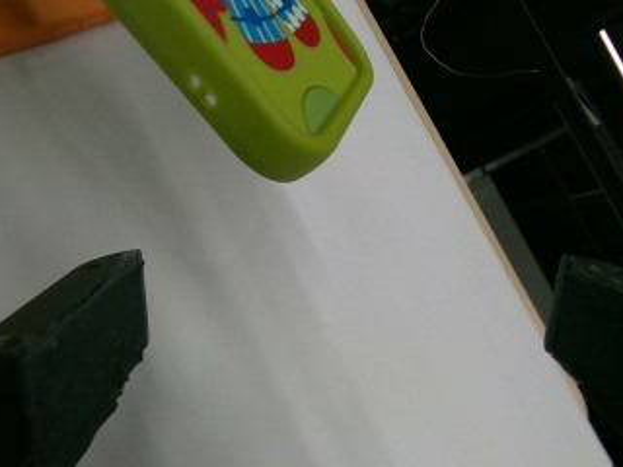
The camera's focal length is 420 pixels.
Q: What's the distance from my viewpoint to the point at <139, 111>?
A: 17.4 centimeters.
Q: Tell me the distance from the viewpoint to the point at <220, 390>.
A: 15.1 centimeters.
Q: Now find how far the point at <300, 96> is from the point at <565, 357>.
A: 8.0 centimeters.
